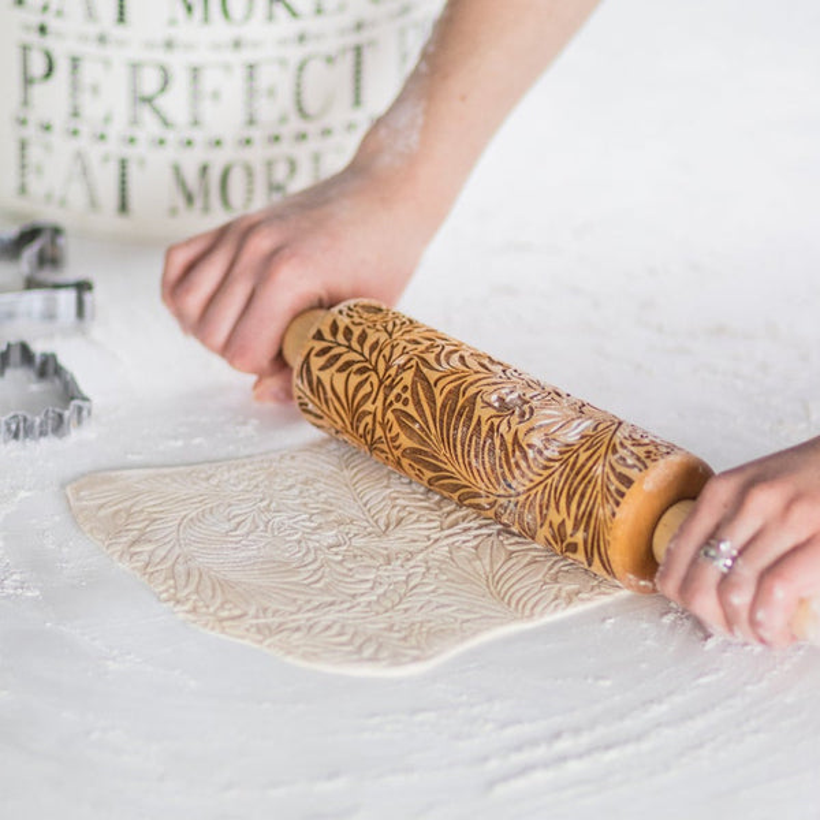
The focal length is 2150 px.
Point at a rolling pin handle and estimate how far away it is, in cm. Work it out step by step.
Pixel: (804, 608)
Edges: (659, 521), (819, 630)
Apparent span = sqrt((819 - 659)**2 + (630 - 521)**2) = 194 px
True span ~ 7.3 cm
Depth = focal length * true span / apparent span = 2150 * 7.3 / 194 = 80.9 cm
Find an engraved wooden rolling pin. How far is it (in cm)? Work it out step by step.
Pixel: (496, 440)
Edges: (287, 334), (812, 612)
Apparent span = sqrt((812 - 287)**2 + (612 - 334)**2) = 594 px
True span ~ 24.9 cm
Depth = focal length * true span / apparent span = 2150 * 24.9 / 594 = 90.1 cm
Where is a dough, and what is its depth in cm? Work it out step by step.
Pixel: (325, 559)
Edges: (75, 514), (612, 592)
Apparent span = sqrt((612 - 75)**2 + (592 - 514)**2) = 543 px
True span ~ 22.5 cm
Depth = focal length * true span / apparent span = 2150 * 22.5 / 543 = 89.1 cm
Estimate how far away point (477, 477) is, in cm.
89.7
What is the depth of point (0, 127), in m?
1.206
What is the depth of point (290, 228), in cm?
103.0
